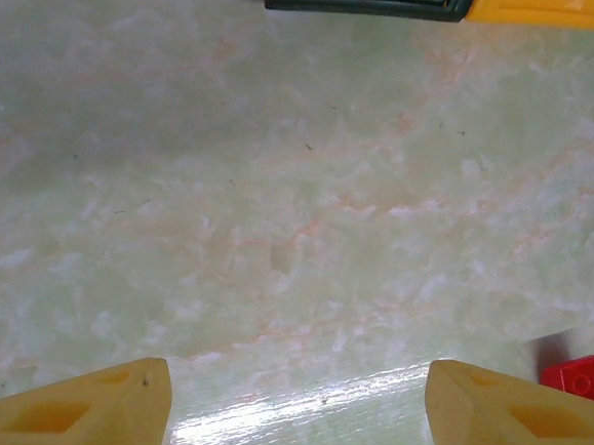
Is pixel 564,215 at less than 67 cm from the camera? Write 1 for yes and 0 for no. 1
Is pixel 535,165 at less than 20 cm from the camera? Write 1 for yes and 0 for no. 0
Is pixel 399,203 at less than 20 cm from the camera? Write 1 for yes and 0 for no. 0
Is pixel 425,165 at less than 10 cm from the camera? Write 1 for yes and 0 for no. 0
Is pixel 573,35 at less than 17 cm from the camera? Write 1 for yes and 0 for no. 0
